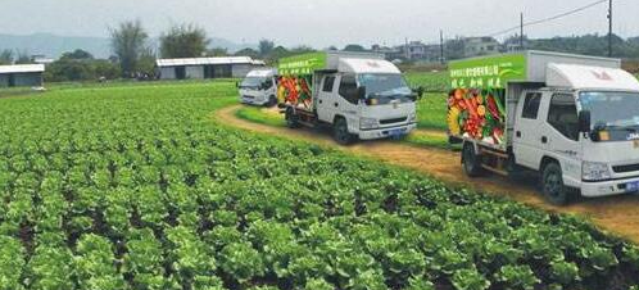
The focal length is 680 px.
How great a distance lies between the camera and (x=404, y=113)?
72.3 ft

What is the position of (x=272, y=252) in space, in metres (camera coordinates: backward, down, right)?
(-10.03, 1.59, -0.69)

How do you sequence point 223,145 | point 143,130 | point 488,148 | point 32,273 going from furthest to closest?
1. point 143,130
2. point 223,145
3. point 488,148
4. point 32,273

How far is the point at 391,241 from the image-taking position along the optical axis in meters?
10.3

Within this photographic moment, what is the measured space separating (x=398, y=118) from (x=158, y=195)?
32.6 feet

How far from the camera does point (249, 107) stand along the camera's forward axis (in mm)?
40493

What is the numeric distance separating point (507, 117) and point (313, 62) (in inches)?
426

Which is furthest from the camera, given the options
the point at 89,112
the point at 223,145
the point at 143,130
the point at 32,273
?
the point at 89,112

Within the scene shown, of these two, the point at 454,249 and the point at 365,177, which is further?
the point at 365,177

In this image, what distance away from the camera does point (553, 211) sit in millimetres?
13122

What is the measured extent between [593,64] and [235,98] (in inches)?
1419

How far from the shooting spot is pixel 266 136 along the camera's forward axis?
24851mm

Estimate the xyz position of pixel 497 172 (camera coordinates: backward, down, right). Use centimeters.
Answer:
(-1580, 65, 417)

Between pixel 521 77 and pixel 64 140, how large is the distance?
55.0ft

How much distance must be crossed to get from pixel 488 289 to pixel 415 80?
185 ft

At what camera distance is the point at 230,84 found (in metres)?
75.3

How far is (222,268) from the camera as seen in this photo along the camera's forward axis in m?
9.87

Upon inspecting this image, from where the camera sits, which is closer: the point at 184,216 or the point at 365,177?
the point at 184,216

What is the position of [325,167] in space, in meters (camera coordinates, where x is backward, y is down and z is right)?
(-17.79, 0.59, 0.15)

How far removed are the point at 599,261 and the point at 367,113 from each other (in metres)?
12.0

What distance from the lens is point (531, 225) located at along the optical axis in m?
11.4

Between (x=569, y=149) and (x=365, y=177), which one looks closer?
(x=569, y=149)

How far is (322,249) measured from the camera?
1008 centimetres
